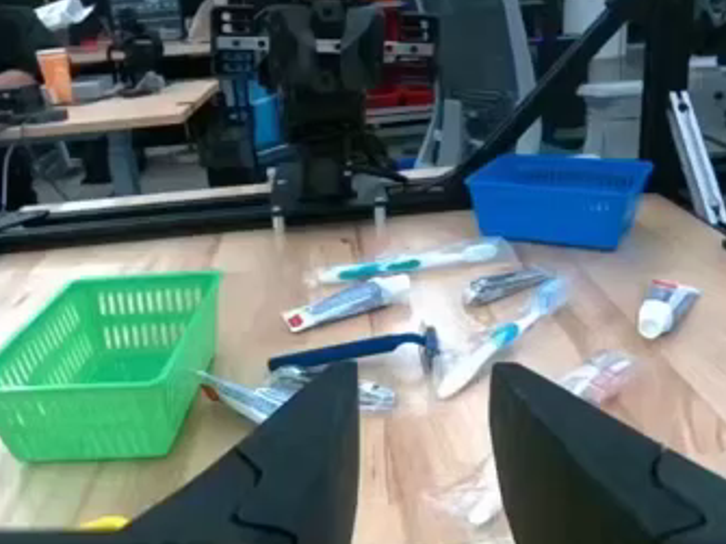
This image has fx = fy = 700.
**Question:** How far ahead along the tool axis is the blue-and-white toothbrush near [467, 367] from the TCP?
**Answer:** roughly 31.2 cm

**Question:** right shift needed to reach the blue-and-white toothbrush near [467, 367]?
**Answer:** yep

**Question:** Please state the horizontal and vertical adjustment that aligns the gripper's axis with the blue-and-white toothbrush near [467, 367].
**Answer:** right by 5.6 cm / down by 15.5 cm

